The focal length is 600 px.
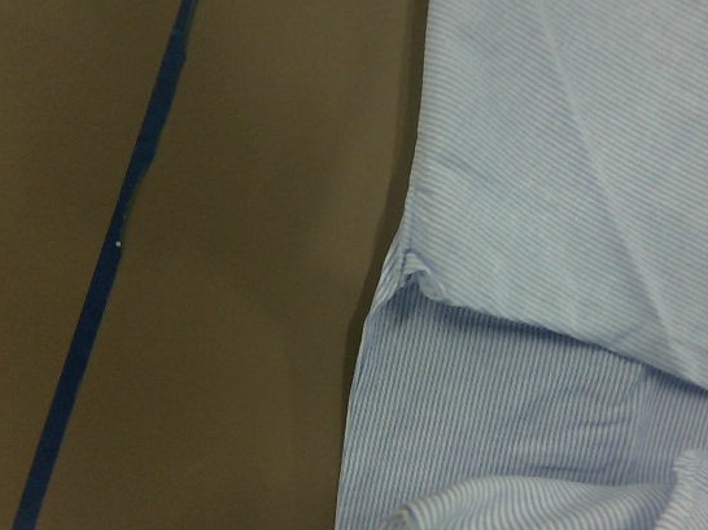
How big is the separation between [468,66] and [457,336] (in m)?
0.122

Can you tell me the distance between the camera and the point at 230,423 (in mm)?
280

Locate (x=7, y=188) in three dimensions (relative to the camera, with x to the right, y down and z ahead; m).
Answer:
(-0.157, -0.035, 0.277)

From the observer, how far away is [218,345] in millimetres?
279

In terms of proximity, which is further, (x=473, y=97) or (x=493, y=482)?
(x=473, y=97)

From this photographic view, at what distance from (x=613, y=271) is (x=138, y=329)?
218 millimetres

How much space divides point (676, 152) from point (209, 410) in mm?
243

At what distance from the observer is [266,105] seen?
0.277 meters

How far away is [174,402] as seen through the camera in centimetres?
28.1

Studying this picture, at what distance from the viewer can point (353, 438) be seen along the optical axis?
276 millimetres

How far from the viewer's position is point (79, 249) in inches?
10.94

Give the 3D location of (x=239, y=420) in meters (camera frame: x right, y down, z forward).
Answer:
(-0.053, 0.071, 0.280)

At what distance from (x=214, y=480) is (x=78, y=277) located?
0.366 feet

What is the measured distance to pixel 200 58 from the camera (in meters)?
0.276

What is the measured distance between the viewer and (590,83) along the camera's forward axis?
0.271m

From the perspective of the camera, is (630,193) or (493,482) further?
(630,193)

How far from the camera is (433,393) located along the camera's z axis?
0.275 meters

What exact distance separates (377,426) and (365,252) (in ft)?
0.262

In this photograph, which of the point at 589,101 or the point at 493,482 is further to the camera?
the point at 589,101

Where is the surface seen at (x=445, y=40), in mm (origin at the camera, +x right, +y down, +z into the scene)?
(41, -101, 269)
